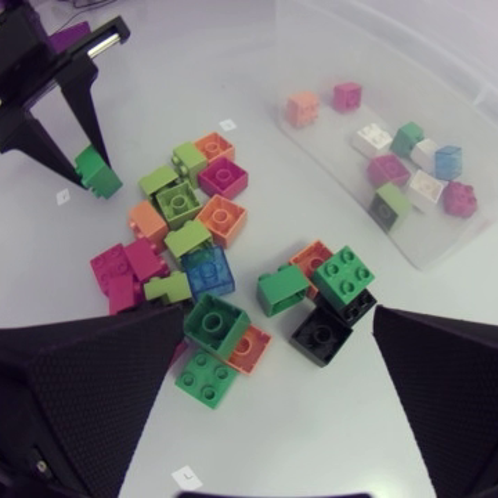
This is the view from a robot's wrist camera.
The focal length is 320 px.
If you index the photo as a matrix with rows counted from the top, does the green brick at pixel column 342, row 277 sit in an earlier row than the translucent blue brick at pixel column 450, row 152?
no
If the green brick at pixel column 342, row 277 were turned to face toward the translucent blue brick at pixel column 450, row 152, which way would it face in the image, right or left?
right
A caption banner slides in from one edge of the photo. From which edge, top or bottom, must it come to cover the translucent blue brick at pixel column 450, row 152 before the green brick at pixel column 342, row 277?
top
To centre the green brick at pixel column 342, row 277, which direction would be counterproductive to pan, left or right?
left
